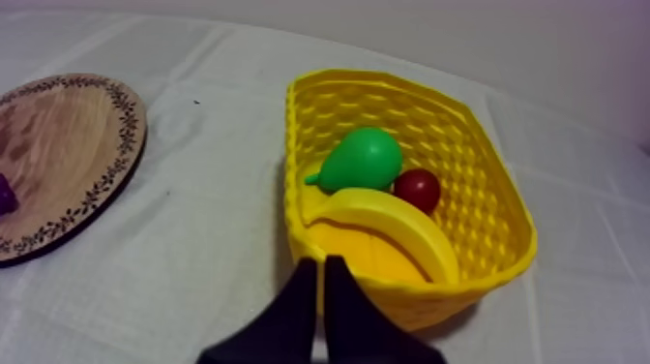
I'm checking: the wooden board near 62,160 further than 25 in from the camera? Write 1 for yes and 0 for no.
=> 0
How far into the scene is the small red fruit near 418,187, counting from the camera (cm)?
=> Somewhere near 34.1 cm.
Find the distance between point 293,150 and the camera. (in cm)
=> It's roughly 23.6 cm from the lens.
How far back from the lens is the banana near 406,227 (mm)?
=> Around 316 mm.
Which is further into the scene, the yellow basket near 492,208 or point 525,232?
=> The yellow basket near 492,208 is further.
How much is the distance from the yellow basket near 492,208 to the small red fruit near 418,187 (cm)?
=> About 7.4 cm apart.
